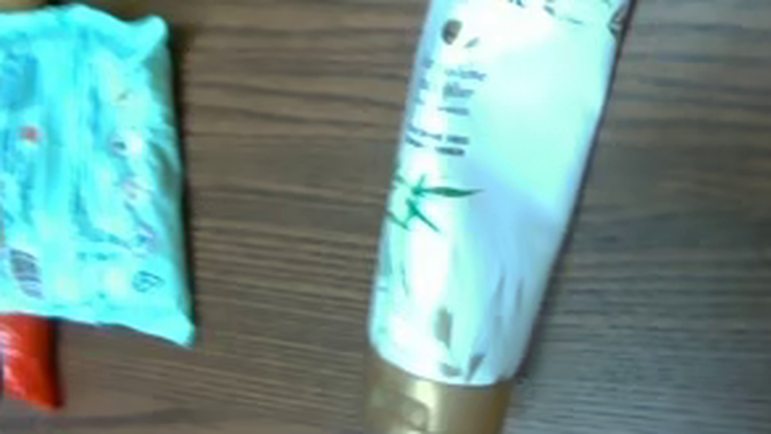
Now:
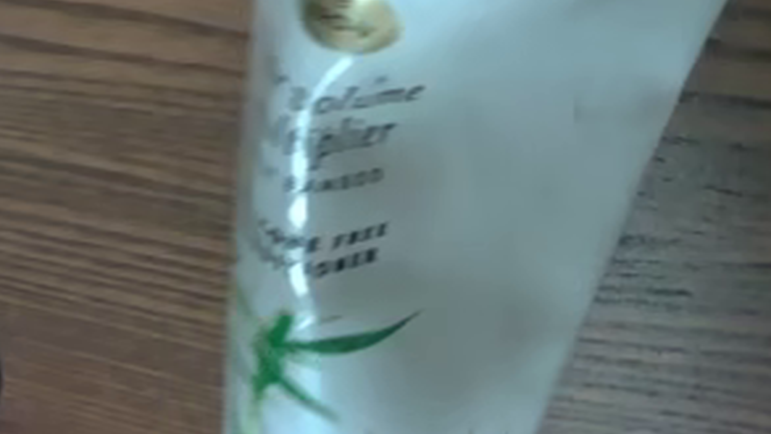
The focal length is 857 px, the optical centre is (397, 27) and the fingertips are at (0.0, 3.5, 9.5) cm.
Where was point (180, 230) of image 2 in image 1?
[341, 230]
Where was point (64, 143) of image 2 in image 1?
[280, 178]
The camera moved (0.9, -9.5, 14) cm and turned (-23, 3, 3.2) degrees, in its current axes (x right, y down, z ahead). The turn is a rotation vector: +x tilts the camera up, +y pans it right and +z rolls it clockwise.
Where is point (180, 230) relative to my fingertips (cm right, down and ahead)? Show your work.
Same point in image 1: (341, 230)
Lens distortion: small
With the camera's turn undone = (341, 230) rotated by (23, -3, -3.2) degrees = (298, -115)
Shift in y = -115 - 230 = -345 px
Pixels from centre = -115 - 27 = -142 px
Depth = (focal length * move down - pixels from centre * move ahead) / shift = (857 * (-9.5) - (-142) * 14) / (-345) = (-8141.5 - (-1988)) / (-345) = -6153.5 / (-345) = 17.8 cm
Right of the camera = (x - centre x) * depth / focal length = (180 - 397) * 17.8 / 857 = -4.5 cm
Down from the camera = (y - centre y) * depth / focal length = (230 - 27) * 17.8 / 857 = 4.2 cm
Offset = (right, down, depth) - fingertips = (-4.5, 4.2, 17.8) - (0.0, 3.5, 9.5) = (-4.5, 0.7, 8.3) cm
If I closed now, would that point be between the fingertips? no
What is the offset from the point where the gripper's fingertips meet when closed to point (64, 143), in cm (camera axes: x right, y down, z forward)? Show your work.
Same point in image 1: (280, 178)
Lens distortion: small
With the camera's turn undone = (280, 178) rotated by (23, -3, -3.2) degrees = (231, -163)
Shift in y = -163 - 143 = -306 px
Pixels from centre = -163 - 27 = -190 px
Depth = (focal length * move down - pixels from centre * move ahead) / shift = (857 * (-9.5) - (-190) * 14) / (-306) = (-8141.5 - (-2660)) / (-306) = -5481.5 / (-306) = 17.9 cm
Right of the camera = (x - centre x) * depth / focal length = (64 - 397) * 17.9 / 857 = -7.0 cm
Down from the camera = (y - centre y) * depth / focal length = (143 - 27) * 17.9 / 857 = 2.4 cm
Offset = (right, down, depth) - fingertips = (-7.0, 2.4, 17.9) - (0.0, 3.5, 9.5) = (-7.0, -1.1, 8.4) cm
If I closed now, would that point be between the fingertips? no
